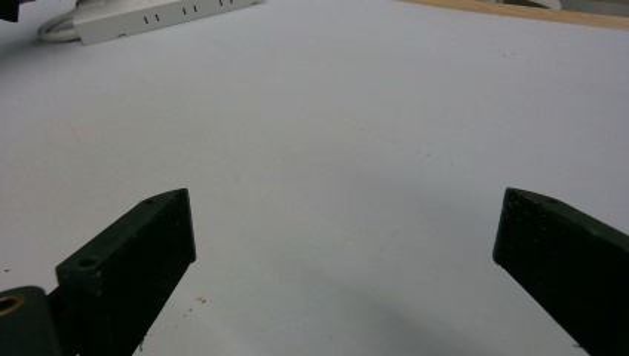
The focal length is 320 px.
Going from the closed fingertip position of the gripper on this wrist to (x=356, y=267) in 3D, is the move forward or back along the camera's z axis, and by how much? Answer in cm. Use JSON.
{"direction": "forward", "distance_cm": 3.7}

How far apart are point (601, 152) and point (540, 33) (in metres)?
0.163

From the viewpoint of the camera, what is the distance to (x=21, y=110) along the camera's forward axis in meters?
0.267

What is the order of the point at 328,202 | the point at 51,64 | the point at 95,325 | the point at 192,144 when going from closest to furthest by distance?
1. the point at 95,325
2. the point at 328,202
3. the point at 192,144
4. the point at 51,64

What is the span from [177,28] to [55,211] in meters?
0.261

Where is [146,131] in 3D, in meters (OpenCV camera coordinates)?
(-0.123, -0.034, 0.235)

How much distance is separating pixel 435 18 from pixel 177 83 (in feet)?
0.863

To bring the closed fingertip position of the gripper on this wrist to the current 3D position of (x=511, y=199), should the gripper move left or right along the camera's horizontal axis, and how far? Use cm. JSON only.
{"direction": "right", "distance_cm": 4.4}

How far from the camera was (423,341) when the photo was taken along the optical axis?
12.5 cm

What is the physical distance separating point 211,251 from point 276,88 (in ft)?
0.494

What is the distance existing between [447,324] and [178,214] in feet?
0.364

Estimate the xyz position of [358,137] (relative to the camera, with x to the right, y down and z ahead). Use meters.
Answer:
(0.029, -0.027, 0.212)

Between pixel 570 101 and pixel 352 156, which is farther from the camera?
pixel 570 101

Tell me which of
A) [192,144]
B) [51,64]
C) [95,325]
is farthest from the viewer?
[51,64]

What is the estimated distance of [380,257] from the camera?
0.152m

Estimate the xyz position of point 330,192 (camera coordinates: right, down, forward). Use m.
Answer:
(0.009, 0.008, 0.182)

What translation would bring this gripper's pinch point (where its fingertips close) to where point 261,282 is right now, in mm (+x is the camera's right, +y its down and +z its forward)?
(-33, 41, 35)

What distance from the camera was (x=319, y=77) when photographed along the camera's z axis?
26.8 cm

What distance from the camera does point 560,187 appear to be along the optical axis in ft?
0.563

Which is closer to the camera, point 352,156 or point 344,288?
point 344,288

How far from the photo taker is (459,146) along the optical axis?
200 mm

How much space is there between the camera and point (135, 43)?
0.346 metres

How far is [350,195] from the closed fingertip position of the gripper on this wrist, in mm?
68

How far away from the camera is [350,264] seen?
0.492 feet

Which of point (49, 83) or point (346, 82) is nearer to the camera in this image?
point (346, 82)

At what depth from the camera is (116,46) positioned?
1.128 ft

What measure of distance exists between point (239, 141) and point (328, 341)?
0.139 meters
